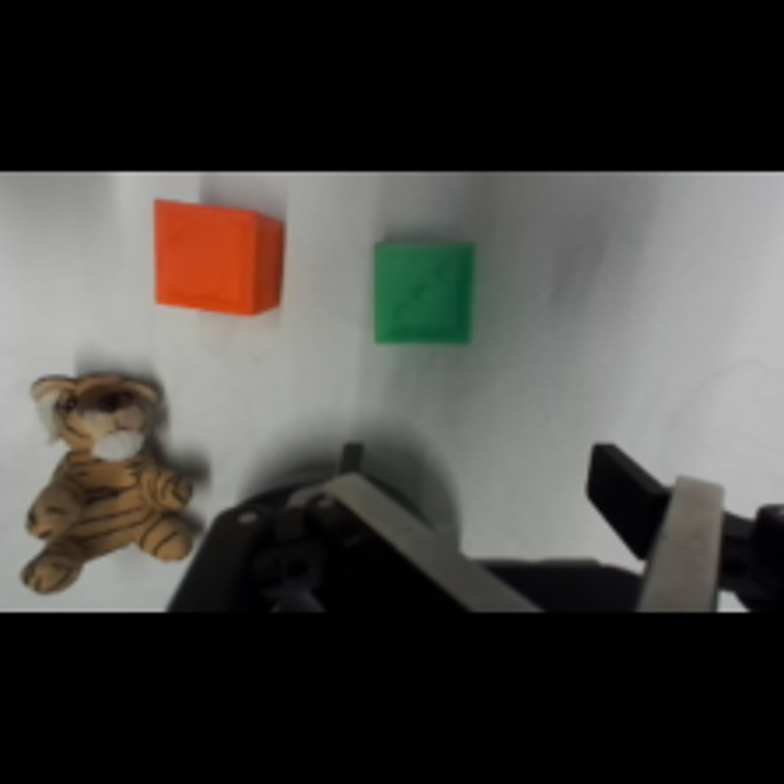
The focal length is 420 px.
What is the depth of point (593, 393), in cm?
28.5
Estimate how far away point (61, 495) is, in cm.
25.2
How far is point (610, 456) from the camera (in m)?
0.133
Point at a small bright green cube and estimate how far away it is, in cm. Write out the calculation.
Position in the image: (425, 292)
Endpoints: (421, 339), (426, 242)
Size in the image = sqrt((426 - 421)^2 + (339 - 242)^2) = 97 px
Actual size: about 5.0 cm
Depth = focal length * actual size / size in the image = 420 * 5.0 / 97 = 21.6 cm
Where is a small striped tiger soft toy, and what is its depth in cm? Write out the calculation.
Position in the image: (103, 481)
Endpoints: (108, 372), (108, 554)
Size in the image = 554 - 372 = 182 px
Actual size: about 11.9 cm
Depth = focal length * actual size / size in the image = 420 * 11.9 / 182 = 27.5 cm
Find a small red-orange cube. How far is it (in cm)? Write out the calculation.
Position in the image: (218, 257)
Endpoints: (218, 208), (218, 313)
Size in the image = 313 - 208 = 105 px
Actual size: about 5.3 cm
Depth = focal length * actual size / size in the image = 420 * 5.3 / 105 = 21.2 cm
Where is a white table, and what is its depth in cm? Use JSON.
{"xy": [596, 246], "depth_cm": 26.2}
